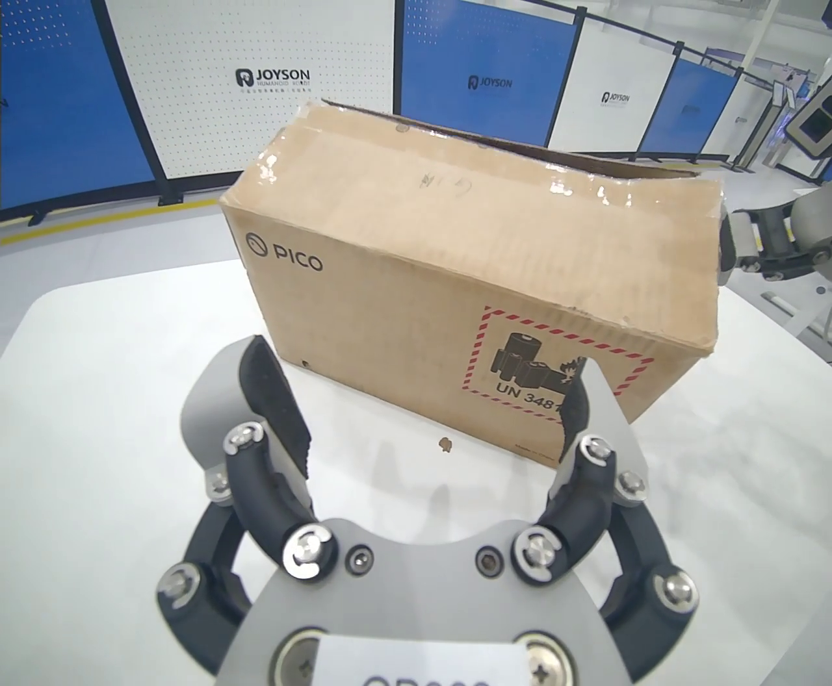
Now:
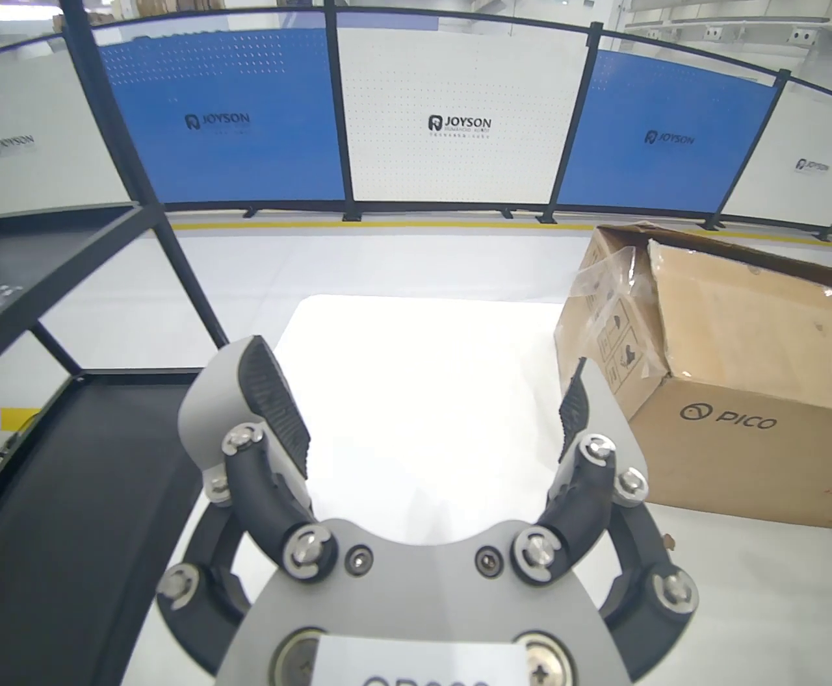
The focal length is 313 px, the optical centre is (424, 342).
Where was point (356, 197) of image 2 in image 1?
[169, 175]
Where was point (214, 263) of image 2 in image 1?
out of view
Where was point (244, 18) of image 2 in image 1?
out of view
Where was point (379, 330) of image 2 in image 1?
[134, 311]
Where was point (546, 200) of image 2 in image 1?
hidden
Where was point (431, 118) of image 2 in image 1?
[239, 73]
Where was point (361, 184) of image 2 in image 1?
[172, 158]
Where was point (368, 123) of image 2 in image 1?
[161, 82]
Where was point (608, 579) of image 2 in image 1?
[375, 501]
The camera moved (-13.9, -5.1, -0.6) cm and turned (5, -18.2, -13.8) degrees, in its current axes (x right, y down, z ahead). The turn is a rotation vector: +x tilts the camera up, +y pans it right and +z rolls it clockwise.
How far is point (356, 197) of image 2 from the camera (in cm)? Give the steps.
Match in image 1: (169, 175)
Lens distortion: too large to triangulate
Estimated depth ≈ 220.5 cm
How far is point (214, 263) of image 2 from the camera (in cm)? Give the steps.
Match in image 1: out of view, so can't triangulate
Estimated depth ≈ 178.2 cm
